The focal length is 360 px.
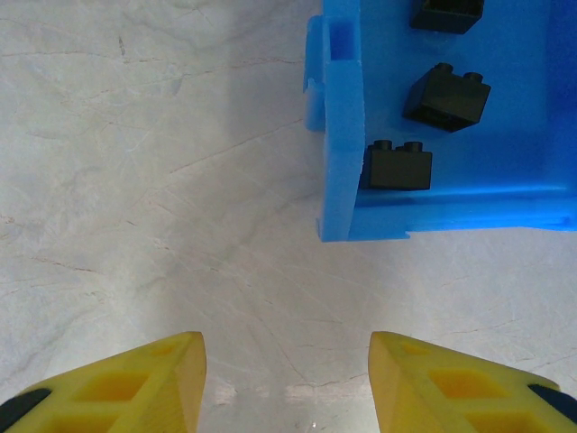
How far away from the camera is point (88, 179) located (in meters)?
0.218

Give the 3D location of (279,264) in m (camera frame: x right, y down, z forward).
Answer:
(-0.003, 0.029, 0.219)

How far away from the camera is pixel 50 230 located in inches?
8.70

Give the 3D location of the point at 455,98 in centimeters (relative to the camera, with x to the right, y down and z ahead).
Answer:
(8.7, -6.0, 17.7)

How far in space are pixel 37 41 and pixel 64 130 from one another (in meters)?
0.055

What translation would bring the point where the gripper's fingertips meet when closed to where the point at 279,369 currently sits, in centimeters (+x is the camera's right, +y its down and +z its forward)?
(-0.3, 6.1, 13.1)

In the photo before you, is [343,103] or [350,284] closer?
[343,103]

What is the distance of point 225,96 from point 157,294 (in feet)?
0.426

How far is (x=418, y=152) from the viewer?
18.0 centimetres

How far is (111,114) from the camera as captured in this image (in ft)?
0.706

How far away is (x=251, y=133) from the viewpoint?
214mm

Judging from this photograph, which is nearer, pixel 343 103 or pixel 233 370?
pixel 343 103

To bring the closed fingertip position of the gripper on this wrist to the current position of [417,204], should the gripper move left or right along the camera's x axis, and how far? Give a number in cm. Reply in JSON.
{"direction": "right", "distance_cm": 6.1}

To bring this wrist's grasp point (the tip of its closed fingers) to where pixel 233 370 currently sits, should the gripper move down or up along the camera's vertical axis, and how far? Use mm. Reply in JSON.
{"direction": "down", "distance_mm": 62}

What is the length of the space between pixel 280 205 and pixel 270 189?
11 mm

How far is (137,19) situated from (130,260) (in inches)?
5.77

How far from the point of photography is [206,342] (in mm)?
223

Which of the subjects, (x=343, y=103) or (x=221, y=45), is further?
(x=221, y=45)

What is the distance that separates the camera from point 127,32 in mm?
212

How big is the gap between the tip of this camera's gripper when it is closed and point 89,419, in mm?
48

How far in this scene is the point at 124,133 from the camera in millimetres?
216

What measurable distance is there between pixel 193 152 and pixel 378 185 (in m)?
0.111

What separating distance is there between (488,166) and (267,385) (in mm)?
191

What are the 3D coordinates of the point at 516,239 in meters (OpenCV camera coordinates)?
(0.142, 0.013, 0.214)

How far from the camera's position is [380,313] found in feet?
0.719
